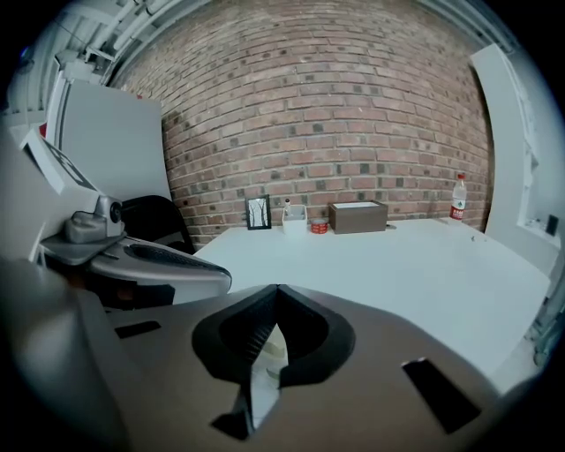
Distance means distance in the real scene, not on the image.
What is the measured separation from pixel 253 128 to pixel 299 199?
0.36m

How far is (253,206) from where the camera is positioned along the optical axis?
22.99 inches

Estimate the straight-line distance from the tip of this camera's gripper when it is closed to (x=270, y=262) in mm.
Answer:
256

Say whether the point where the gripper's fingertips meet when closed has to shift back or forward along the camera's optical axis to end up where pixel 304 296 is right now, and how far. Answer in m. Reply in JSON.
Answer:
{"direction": "back", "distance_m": 0.023}

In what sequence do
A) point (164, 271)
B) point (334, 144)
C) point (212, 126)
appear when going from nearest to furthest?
point (164, 271) < point (334, 144) < point (212, 126)

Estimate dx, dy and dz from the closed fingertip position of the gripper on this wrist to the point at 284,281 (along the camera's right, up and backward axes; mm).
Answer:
(14, -80, -176)

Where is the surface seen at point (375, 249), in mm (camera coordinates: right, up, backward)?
(273, -81, -337)

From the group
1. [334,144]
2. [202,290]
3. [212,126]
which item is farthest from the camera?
[212,126]

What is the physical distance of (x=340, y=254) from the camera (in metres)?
0.34

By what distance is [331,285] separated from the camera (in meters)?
0.25

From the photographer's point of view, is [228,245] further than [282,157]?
No

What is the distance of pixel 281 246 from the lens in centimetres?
42.8

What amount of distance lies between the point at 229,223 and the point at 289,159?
420 mm

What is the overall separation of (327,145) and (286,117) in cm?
20.1

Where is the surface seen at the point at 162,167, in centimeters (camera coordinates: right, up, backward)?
(-60.0, 27.4, -51.7)

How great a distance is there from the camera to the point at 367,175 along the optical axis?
483 mm

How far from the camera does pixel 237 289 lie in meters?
0.27

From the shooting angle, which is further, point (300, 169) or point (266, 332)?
point (300, 169)

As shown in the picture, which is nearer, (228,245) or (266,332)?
(266,332)

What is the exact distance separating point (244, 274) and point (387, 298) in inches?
12.47

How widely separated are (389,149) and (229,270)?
0.74m

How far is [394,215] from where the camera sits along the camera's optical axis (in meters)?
0.51

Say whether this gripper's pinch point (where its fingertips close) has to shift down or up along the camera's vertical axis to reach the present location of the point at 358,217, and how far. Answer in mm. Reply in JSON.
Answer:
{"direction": "up", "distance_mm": 66}

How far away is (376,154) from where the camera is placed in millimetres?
448

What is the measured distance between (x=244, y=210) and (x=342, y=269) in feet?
1.61

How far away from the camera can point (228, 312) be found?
58 millimetres

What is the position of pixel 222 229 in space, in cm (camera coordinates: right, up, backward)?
(-31.6, -4.6, -67.6)
